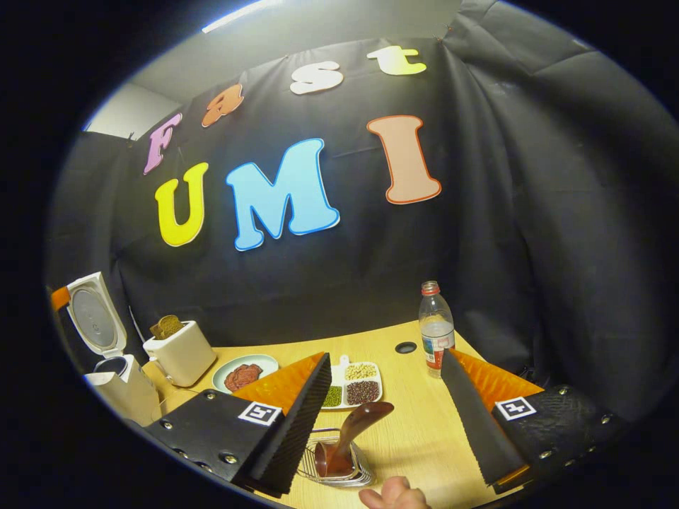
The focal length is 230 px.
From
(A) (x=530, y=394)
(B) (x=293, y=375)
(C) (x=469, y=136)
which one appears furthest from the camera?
(C) (x=469, y=136)

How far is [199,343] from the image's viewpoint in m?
0.58

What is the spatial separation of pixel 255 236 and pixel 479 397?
2.233 ft

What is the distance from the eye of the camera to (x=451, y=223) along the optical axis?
56.7 centimetres

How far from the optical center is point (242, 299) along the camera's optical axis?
0.69 meters

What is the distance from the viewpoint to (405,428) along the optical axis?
25.0 centimetres

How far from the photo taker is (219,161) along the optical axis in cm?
66.2

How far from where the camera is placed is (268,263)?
0.66m

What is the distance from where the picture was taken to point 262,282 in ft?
2.20

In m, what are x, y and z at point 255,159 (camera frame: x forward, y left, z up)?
(0.638, 0.282, 0.340)

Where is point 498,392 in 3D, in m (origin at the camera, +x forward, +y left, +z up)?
(0.065, -0.068, -0.072)

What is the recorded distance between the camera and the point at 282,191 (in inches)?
24.51

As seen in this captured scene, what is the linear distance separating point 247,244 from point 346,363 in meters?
0.47

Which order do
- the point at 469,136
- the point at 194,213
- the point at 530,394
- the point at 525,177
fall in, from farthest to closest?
the point at 194,213 > the point at 469,136 > the point at 525,177 > the point at 530,394

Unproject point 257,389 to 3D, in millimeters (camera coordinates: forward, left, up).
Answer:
(90, 45, -75)

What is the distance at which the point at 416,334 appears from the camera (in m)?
0.55

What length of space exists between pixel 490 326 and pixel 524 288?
0.592ft

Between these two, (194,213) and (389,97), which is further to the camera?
(194,213)

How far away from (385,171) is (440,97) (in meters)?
0.39

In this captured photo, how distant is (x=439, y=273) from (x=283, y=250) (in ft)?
1.50

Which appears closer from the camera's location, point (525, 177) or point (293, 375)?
point (293, 375)

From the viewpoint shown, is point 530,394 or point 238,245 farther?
point 238,245

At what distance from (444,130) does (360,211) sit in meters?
0.38
